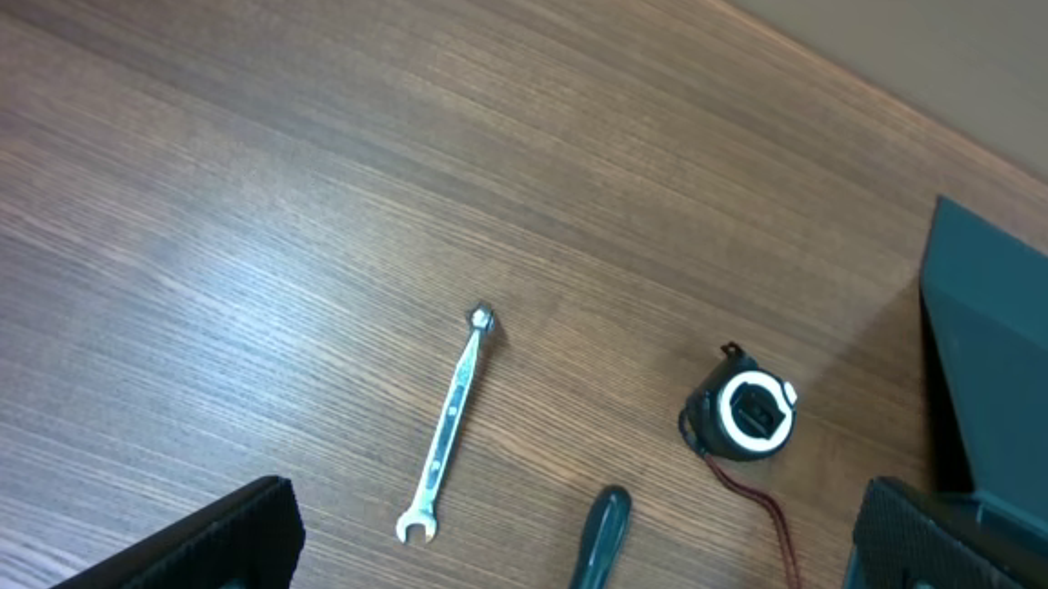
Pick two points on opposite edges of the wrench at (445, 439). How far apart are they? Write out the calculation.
True size: about 12.0 cm
Opposite edges: (417, 524), (490, 309)
Size in pixels = sqrt((490 - 417)^2 + (524 - 309)^2) = 227 px
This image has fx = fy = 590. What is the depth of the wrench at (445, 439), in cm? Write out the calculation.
Distance from the camera = focal length * true size / size in pixels = 590 * 12.0 / 227 = 31.2 cm
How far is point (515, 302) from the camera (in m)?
0.352
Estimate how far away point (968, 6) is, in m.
0.397
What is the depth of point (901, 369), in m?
0.403
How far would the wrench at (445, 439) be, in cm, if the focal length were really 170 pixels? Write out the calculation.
Distance from the camera = focal length * true size / size in pixels = 170 * 12.0 / 227 = 9.0 cm
